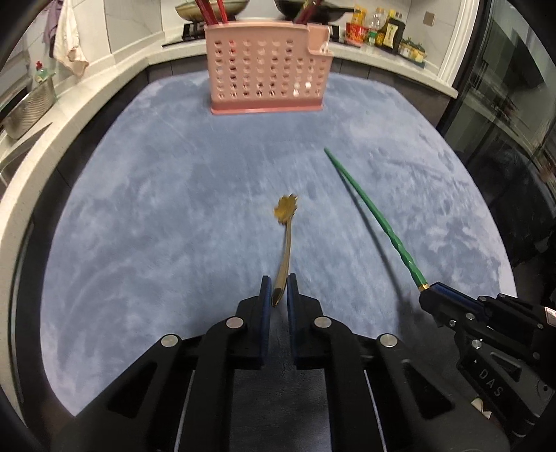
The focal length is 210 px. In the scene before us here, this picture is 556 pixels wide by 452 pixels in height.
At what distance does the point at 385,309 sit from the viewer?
164 mm

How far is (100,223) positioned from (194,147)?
6.02 inches

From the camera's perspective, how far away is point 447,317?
0.101 m

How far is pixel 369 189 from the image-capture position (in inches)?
9.22

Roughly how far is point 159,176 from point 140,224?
0.221 ft

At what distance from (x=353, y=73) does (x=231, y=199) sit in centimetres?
75.2

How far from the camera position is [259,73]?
0.807 ft

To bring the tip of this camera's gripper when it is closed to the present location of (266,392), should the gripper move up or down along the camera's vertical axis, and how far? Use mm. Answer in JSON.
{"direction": "down", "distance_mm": 91}

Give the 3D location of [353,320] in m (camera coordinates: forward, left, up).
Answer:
(0.158, -0.062, -0.079)

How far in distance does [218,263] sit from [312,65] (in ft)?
0.967

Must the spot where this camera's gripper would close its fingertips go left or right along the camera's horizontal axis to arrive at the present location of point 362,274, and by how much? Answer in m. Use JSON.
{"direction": "right", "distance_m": 0.076}

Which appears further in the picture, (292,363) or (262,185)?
(262,185)

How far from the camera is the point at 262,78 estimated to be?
0.255 m

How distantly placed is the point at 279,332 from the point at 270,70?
31.5 centimetres

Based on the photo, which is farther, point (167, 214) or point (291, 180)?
point (291, 180)

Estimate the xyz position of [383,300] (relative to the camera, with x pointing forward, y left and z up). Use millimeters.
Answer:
(168, -94, -67)

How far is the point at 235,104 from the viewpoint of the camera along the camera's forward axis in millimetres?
286

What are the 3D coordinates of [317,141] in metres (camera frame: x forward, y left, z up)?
(0.272, -0.052, 0.114)

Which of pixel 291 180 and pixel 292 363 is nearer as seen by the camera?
pixel 292 363

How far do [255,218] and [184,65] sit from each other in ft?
2.245

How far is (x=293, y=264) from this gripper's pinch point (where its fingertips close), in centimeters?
5.3

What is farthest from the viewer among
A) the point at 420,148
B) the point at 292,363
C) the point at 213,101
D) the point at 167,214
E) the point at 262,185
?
the point at 420,148

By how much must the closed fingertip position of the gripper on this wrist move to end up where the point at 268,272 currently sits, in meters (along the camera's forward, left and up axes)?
(0.046, 0.009, -0.004)

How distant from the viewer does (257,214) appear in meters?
0.204

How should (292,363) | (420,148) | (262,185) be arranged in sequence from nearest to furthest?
(292,363)
(262,185)
(420,148)

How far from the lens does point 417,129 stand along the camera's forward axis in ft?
1.122

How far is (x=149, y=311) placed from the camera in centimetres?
14.7
